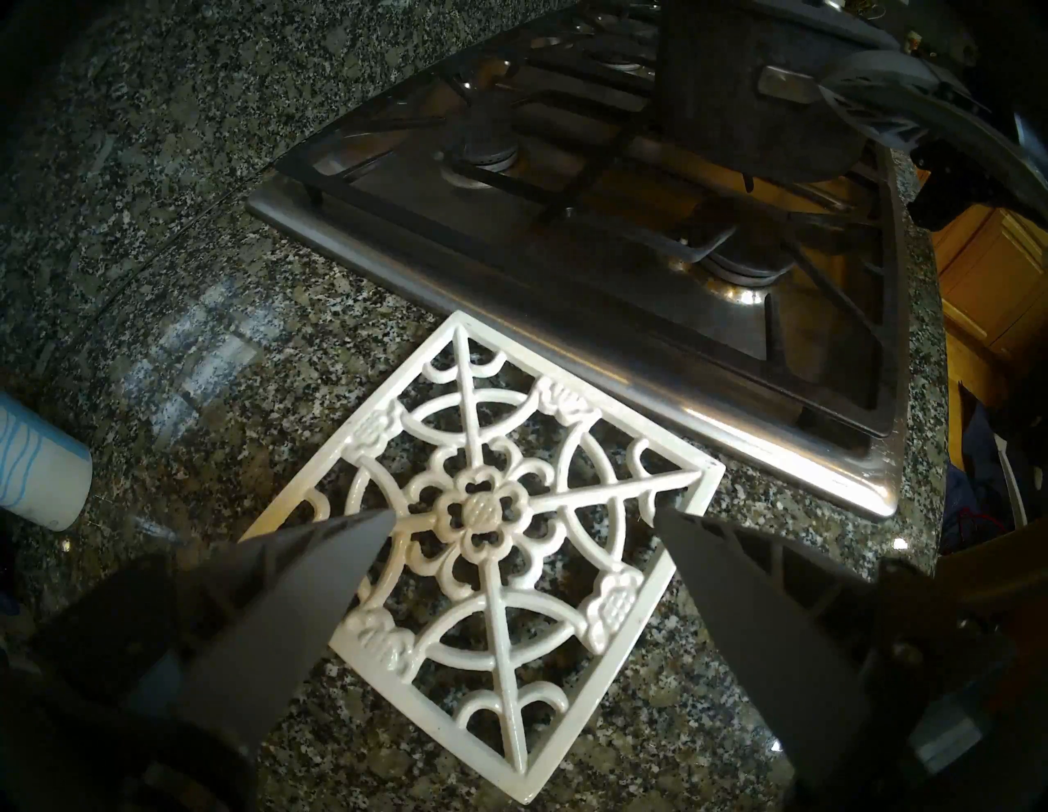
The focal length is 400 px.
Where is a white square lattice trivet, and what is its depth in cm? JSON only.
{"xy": [383, 652], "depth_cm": 15.5}
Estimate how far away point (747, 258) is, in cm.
25.6
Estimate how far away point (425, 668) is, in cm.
16.0
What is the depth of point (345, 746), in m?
0.150
